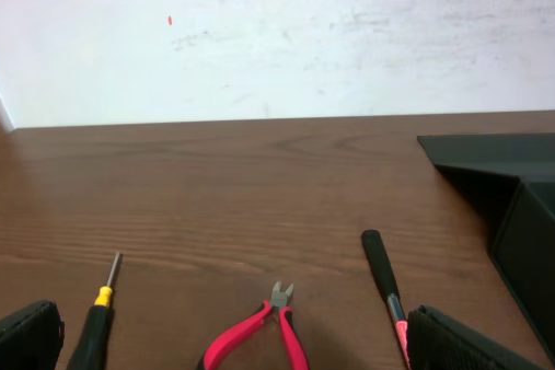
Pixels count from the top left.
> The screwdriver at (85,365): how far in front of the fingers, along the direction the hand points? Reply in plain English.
Along the tool axis, the screwdriver at (85,365) sits beyond the tool tip by 4.1 inches.
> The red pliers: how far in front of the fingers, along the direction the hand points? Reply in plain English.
Along the tool axis, the red pliers sits beyond the tool tip by 4.9 inches.
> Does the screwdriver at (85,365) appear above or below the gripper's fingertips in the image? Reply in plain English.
The screwdriver at (85,365) appears below the gripper's fingertips in the image.
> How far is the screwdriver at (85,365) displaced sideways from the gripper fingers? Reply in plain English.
The side offset from the fingertips to the screwdriver at (85,365) works out to 4.3 inches left.
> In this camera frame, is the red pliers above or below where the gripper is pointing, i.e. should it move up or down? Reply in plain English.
In this camera frame, the fingers aim at the red pliers once they move down.
